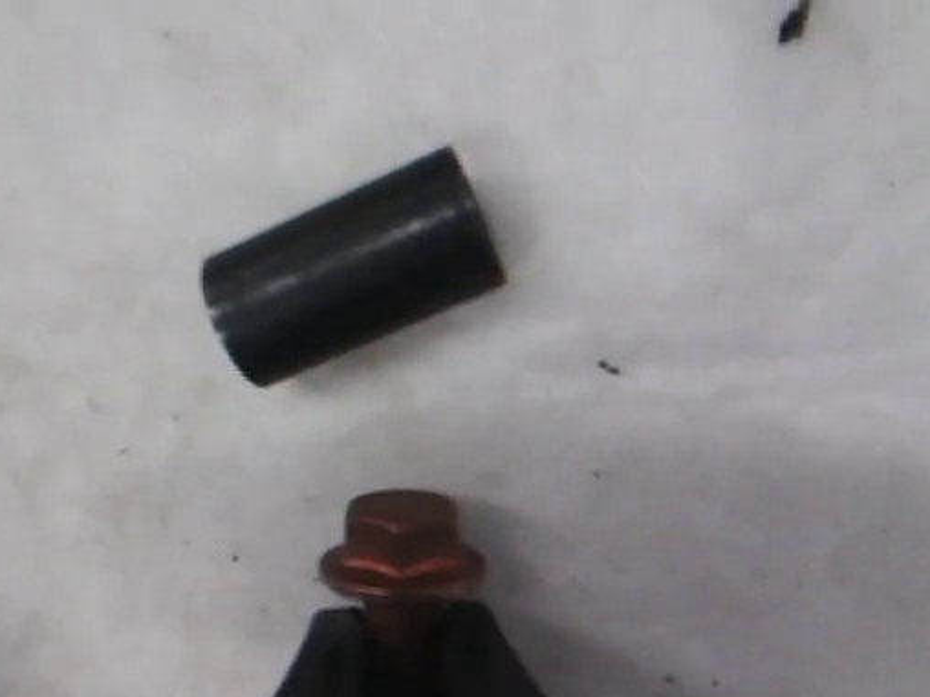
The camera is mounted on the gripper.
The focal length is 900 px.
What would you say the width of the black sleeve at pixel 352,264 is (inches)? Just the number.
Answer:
0.7
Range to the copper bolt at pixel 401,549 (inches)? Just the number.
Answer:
4.3
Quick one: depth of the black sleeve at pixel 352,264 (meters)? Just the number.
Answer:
0.106
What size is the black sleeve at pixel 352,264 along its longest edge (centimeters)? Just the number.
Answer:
3.4
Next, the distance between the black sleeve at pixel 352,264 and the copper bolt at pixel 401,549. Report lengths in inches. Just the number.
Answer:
1.4
